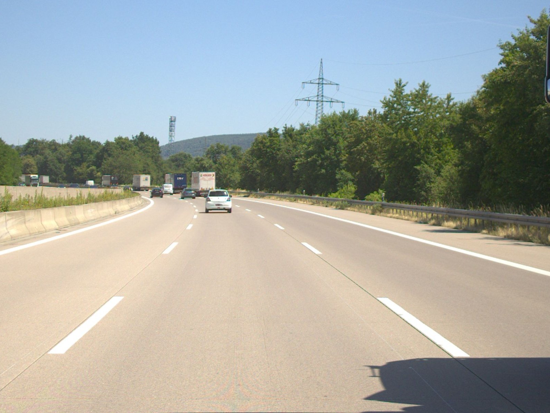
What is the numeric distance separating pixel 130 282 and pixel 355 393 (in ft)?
36.0

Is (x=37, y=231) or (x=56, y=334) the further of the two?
(x=37, y=231)

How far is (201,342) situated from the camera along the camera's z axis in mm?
11933

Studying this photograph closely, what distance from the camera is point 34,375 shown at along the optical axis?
32.5ft

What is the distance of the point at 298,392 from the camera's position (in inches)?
358

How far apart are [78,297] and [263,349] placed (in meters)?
6.08

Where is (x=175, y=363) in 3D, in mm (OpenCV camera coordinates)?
(-884, 1380, 10442)

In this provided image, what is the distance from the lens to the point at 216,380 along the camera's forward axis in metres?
9.62

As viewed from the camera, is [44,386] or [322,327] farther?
[322,327]

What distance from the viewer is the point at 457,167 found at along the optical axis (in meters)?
70.9

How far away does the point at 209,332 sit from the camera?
42.3 ft

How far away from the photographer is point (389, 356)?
11.4 metres

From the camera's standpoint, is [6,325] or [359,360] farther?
[6,325]

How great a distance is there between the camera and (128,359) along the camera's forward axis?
10.8m

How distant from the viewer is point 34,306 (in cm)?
1546

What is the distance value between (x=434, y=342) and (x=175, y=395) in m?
4.11

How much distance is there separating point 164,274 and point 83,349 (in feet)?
33.6

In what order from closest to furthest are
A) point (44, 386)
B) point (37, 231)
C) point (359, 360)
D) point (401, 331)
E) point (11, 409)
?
point (11, 409), point (44, 386), point (359, 360), point (401, 331), point (37, 231)

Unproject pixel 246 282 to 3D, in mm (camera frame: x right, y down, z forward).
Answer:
(-476, 1265, 19851)

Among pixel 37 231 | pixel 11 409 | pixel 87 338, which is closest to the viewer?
pixel 11 409

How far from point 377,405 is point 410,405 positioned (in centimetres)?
25

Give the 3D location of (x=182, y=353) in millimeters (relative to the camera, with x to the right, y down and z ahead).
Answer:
(-886, 1402, 11283)

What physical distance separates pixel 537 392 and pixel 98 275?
43.5 ft
